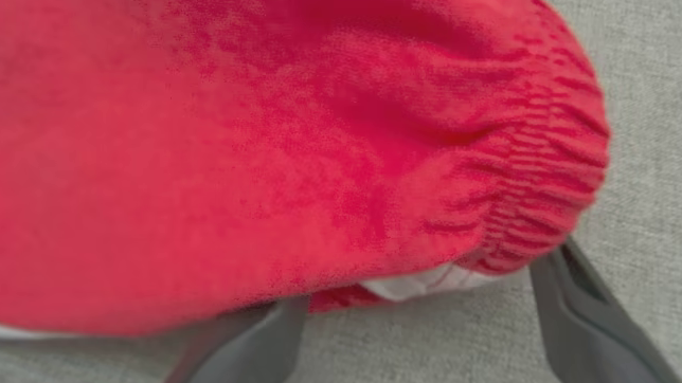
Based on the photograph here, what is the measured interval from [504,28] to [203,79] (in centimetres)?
5.4

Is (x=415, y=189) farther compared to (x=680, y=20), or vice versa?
(x=680, y=20)

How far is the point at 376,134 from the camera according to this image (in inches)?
3.49

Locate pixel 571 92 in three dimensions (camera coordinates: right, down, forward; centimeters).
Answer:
(3.7, -1.6, 8.0)

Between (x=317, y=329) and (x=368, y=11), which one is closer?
(x=368, y=11)

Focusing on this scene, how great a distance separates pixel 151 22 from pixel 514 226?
2.97 inches

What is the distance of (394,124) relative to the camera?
0.087 metres

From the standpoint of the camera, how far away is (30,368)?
0.115m

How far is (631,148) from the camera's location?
0.435 feet

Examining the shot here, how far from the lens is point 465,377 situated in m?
0.104

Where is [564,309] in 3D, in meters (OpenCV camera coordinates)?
(0.036, 0.019, 0.081)

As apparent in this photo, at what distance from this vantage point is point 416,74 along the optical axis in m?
0.084

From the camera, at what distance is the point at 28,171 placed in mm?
109

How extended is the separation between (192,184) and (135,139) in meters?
0.016

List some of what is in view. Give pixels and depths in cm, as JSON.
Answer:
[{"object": "garment", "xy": [146, 99], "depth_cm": 10.3}]

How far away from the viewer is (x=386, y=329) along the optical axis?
0.111 meters

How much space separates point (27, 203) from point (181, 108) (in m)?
0.037

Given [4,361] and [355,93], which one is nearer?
[355,93]
